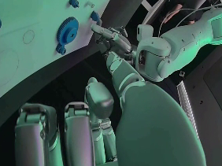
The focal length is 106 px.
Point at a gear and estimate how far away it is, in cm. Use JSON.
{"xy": [68, 32], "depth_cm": 20.1}
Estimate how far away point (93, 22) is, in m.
0.298
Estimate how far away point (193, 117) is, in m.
1.592
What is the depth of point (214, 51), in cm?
204.5
